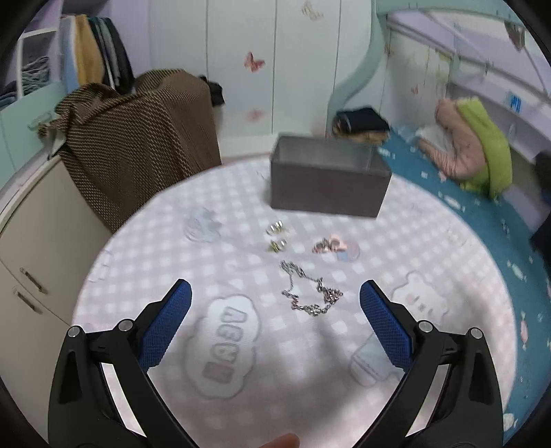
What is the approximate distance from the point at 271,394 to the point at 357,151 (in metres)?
0.313

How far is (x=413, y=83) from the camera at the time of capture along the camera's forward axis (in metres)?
1.099

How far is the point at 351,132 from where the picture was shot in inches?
42.96

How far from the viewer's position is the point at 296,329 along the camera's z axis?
0.519 ft

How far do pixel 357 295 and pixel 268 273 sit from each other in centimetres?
8.9

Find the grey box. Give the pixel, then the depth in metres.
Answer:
(327, 179), 0.228 metres

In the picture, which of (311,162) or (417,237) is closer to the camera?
(417,237)

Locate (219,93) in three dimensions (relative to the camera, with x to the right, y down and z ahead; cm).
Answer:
(-31.0, -69.8, 96.9)

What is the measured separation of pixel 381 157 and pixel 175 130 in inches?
20.84

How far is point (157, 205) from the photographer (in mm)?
277

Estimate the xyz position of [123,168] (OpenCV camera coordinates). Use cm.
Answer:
(-49.8, -17.5, 54.2)

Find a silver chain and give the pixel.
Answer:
(310,293)

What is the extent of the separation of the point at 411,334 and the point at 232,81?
1.351 metres

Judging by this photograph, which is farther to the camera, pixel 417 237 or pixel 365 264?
pixel 417 237

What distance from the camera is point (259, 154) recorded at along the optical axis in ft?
3.583

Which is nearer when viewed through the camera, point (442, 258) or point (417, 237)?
point (442, 258)

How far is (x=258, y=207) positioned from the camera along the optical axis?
273 millimetres

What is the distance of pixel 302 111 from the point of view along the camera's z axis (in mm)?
1240

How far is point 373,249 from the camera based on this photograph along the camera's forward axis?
0.220 m
